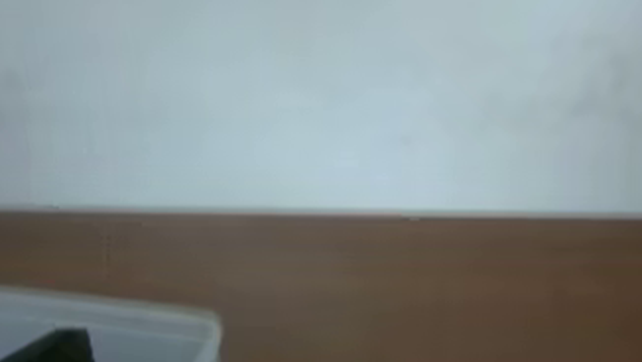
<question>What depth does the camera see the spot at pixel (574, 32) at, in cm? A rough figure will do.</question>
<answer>~61 cm</answer>
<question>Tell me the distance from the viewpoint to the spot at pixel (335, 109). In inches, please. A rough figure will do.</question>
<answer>~28 in</answer>
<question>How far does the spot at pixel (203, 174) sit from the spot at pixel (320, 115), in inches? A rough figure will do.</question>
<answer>~7 in</answer>
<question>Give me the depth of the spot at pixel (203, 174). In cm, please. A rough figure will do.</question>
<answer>~79 cm</answer>
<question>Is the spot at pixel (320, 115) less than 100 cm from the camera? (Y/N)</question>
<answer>Y</answer>
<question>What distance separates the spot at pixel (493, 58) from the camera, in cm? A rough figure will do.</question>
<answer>~64 cm</answer>
